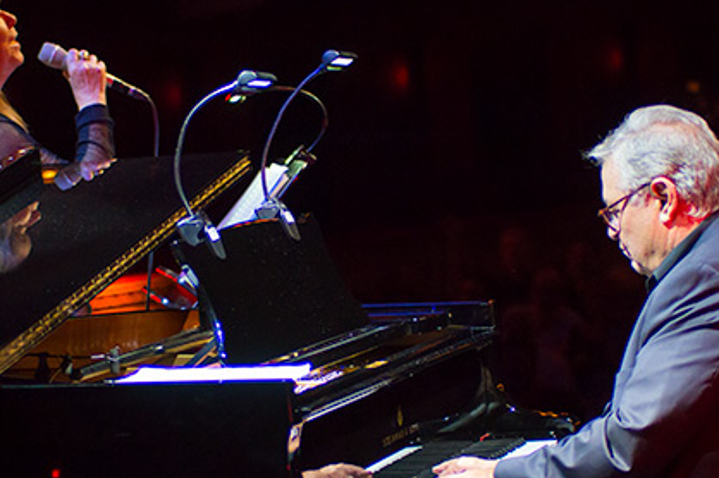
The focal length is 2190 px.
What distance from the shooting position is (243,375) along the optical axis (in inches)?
132

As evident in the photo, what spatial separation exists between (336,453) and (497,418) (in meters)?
1.10

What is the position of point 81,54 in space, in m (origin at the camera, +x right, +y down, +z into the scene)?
(-0.69, -0.46, 5.40)

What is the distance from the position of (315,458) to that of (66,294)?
0.53 metres

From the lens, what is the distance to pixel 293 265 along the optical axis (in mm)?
4564

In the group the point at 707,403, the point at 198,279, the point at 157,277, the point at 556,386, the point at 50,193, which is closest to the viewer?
the point at 707,403

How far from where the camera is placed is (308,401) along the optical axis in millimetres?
3703

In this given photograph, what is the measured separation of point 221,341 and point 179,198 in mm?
542

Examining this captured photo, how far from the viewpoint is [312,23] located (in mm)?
11035

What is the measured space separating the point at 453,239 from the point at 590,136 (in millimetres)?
871

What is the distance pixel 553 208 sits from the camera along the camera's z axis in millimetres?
11134

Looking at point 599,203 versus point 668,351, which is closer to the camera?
point 668,351

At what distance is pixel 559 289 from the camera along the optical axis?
10232 millimetres

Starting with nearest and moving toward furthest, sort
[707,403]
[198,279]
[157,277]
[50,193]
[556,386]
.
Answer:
[707,403]
[198,279]
[50,193]
[157,277]
[556,386]

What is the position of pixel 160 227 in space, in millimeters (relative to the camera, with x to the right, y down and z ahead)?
(-387, -22, 4265)

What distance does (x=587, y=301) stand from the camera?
10368 mm

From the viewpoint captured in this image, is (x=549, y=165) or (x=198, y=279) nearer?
(x=198, y=279)

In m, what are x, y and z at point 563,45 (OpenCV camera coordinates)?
(1.03, -0.98, 11.14)

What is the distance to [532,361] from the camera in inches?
389

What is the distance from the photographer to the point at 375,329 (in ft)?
14.9

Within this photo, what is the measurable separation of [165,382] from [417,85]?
314 inches

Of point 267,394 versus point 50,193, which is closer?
point 267,394

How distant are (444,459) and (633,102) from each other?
6893mm
